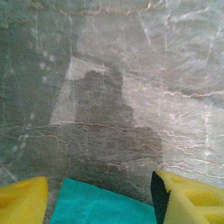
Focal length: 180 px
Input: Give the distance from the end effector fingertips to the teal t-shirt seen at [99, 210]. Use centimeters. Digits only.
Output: 2.7
